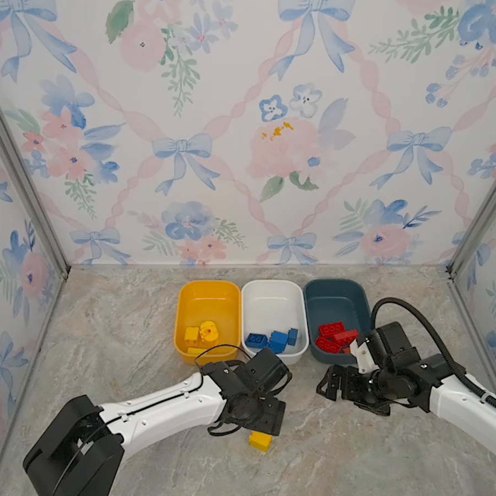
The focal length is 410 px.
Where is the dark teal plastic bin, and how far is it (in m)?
(344, 302), 1.134 m
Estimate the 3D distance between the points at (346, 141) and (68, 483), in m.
0.902
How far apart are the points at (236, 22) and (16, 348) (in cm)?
87.9
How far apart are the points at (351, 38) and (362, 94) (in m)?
0.114
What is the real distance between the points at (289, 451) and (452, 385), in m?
0.420
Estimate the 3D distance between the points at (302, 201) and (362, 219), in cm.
18.9
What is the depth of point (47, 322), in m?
1.164
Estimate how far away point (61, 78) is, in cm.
85.9
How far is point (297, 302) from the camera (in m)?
1.098
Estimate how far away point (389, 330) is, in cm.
67.4
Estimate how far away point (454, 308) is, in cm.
115.1
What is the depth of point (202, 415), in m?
0.570
